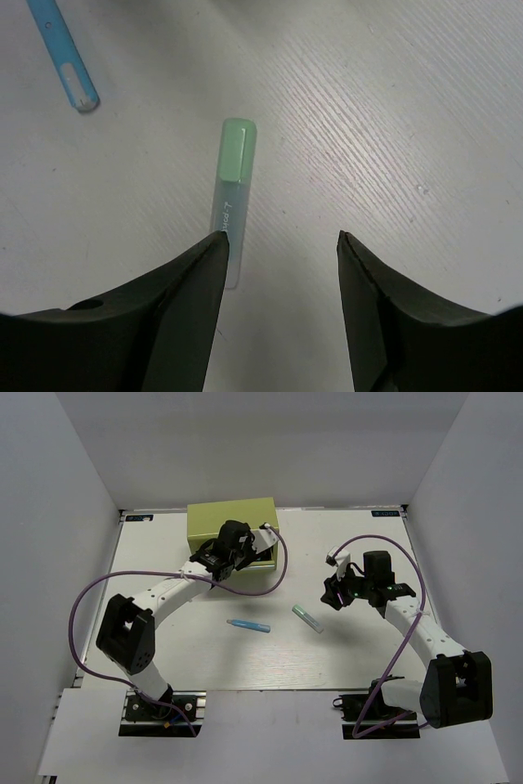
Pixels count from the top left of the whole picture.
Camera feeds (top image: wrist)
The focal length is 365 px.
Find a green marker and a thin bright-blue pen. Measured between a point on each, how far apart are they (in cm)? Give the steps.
Green marker: at (232, 193), depth ≈ 24.9 cm
Thin bright-blue pen: at (59, 46), depth ≈ 26.2 cm
Offset in the image plane ≈ 16.7 cm
Depth offset = 26.2 − 24.9 = 1.3 cm
Straight-line distance = √(offset in the image plane² + depth offset²) = √(16.7² + 1.3²) = 16.8 cm
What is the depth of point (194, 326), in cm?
10.3
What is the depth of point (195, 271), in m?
0.103
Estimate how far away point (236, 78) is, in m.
0.265
